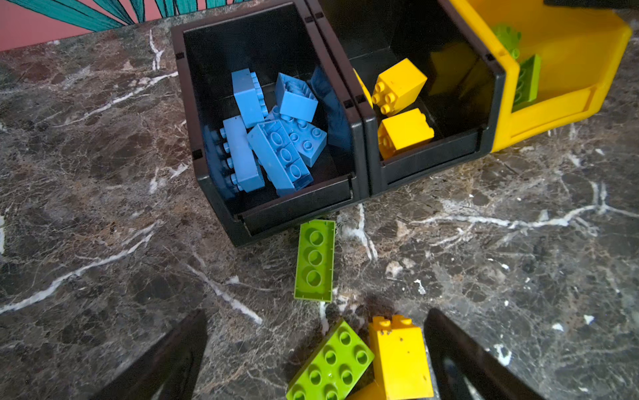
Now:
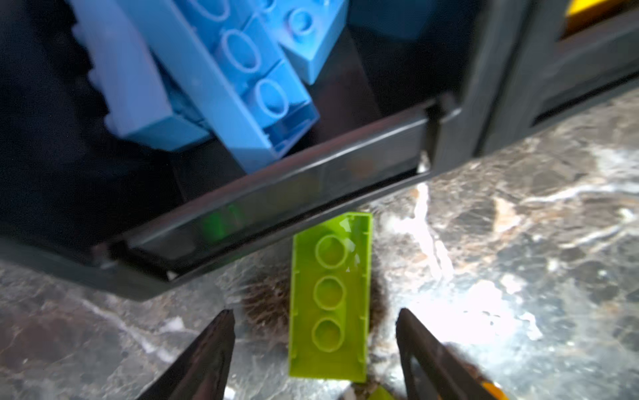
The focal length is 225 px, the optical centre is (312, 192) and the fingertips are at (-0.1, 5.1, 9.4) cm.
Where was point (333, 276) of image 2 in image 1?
[317, 250]
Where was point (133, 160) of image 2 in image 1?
[236, 192]
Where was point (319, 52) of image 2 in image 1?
[314, 155]
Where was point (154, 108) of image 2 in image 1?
[252, 172]
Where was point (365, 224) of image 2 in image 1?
[332, 226]
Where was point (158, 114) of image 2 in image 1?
[253, 175]
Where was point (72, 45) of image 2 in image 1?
[221, 149]
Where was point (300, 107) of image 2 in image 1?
[306, 175]
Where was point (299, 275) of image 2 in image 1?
[301, 247]
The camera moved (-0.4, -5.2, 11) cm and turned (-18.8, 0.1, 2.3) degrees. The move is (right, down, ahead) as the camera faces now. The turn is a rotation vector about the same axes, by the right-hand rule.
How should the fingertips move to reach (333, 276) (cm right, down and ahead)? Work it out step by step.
Match in image 1: (317, 250)
Lens distortion: small
Without the rotation = (317, 250) rotated by (18.8, -0.1, -2.3) degrees = (317, 175)
Disparity in y = 175 − 276 = -101 px
Pixels from centre = 175 − 192 = -17 px
Depth = (focal length × move down − pixels from centre × move ahead) ÷ disparity = (225 × (-5.2) − (-17) × 11) ÷ (-101) = (-1170 − (-187)) ÷ (-101) = -983 ÷ (-101) = 9.7 cm
Right of the camera ≈ 0.9 cm
Down from the camera ≈ 3.4 cm
Offset = (right, down, depth) − fingertips = (0.9, 3.4, 9.7) − (-0.1, 5.1, 9.4) = (1.0, -1.7, 0.3) cm
Would closing now pinch that exact spot? maybe
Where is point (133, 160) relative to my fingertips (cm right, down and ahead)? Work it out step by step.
Match in image 1: (236, 192)
Lens distortion: small
Without the rotation = (236, 192) rotated by (18.8, -0.1, -2.3) degrees = (230, 119)
Disparity in x = 230 − 133 = 97 px
Pixels from centre = 230 − 312 = -82 px
Depth = (focal length × move right − pixels from centre × move ahead) ÷ disparity = (225 × (-0.4) − (-82) × 11) ÷ 97 = (-90 − (-902)) ÷ 97 = 812 ÷ 97 = 8.4 cm
Right of the camera = (x − centre x) × depth ÷ focal length = (133 − 312) × 8.4 ÷ 225 = -6.7 cm
Down from the camera = (y − centre y) × depth ÷ focal length = (160 − 192) × 8.4 ÷ 225 = -1.2 cm
Offset = (right, down, depth) − fingertips = (-6.7, -1.2, 8.4) − (-0.1, 5.1, 9.4) = (-6.6, -6.3, -1.0) cm
Would closing now pinch that exact spot? no
